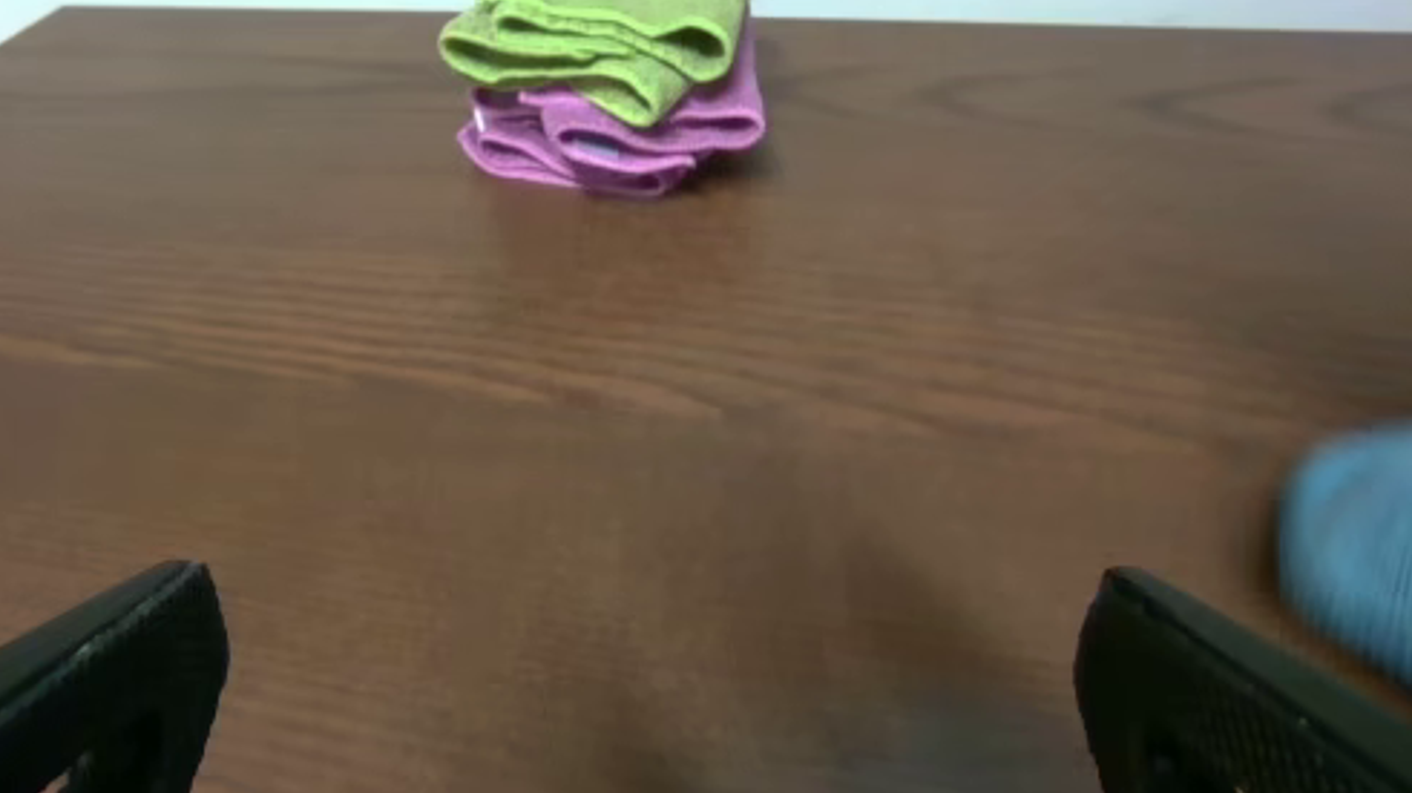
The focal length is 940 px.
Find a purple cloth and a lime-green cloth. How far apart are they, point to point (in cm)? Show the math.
Purple cloth: at (542, 139), depth: about 42.9 cm
Lime-green cloth: at (608, 21), depth: about 39.1 cm
Gap in the image plane: about 5.4 cm
Depth gap = 42.9 - 39.1 = 3.8 cm
Distance = sqrt(gap in the image plane^2 + depth gap^2) = sqrt(5.4^2 + 3.8^2) = 6.6 cm
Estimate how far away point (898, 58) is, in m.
0.54
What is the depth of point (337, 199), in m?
0.45
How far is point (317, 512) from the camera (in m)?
0.30
